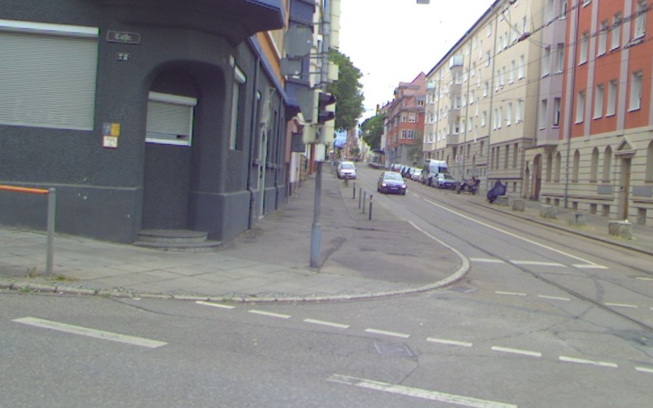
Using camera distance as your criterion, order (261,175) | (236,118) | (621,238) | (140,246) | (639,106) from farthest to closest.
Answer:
1. (639,106)
2. (621,238)
3. (261,175)
4. (236,118)
5. (140,246)

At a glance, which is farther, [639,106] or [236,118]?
[639,106]

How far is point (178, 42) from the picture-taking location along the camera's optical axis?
40.0 feet

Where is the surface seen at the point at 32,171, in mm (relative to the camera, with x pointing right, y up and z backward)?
(-4949, 525, -12270)

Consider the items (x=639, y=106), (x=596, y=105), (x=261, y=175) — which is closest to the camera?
(x=261, y=175)

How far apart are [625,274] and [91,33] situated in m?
11.4

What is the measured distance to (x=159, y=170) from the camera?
13188 millimetres

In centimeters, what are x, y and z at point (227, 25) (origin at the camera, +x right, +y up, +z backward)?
(-171, 302, -1242)

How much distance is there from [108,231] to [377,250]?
593 centimetres

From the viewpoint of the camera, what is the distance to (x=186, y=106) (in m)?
13.5

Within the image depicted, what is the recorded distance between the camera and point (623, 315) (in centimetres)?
990

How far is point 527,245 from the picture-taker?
20252 millimetres

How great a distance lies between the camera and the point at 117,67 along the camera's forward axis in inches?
480

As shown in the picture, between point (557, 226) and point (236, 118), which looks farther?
point (557, 226)

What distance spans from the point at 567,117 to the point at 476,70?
29.7 meters

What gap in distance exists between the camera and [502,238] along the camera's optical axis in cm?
2223

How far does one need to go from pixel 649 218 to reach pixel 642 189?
1.43m

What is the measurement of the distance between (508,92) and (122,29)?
48.3 metres

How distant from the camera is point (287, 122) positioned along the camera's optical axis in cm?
3033

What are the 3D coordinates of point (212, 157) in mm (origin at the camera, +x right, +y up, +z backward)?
(-2146, 866, -13505)

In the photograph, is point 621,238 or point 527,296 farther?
point 621,238

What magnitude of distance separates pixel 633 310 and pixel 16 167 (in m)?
10.3

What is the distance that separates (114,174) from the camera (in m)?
12.3
